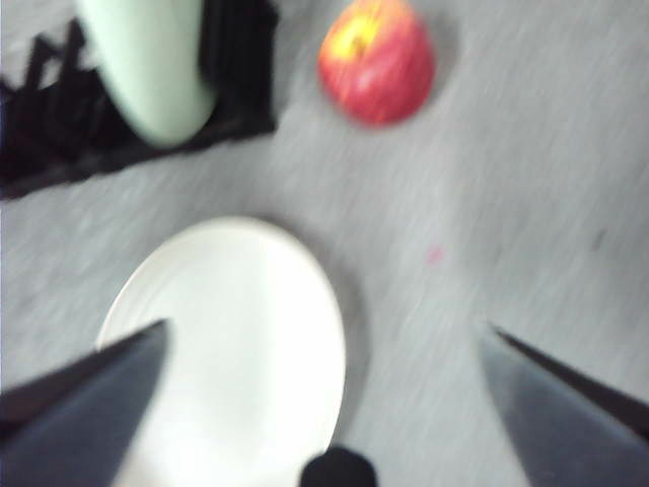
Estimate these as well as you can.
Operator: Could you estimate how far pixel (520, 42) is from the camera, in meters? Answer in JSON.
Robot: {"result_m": 0.306}
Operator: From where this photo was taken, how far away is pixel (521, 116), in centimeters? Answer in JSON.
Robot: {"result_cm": 29.2}
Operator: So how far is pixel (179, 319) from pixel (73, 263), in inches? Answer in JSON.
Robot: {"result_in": 5.6}
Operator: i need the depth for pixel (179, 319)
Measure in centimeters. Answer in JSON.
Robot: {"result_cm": 35.7}
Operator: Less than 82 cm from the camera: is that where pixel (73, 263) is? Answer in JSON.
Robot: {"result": true}
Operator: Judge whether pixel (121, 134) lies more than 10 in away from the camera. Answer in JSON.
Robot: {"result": true}
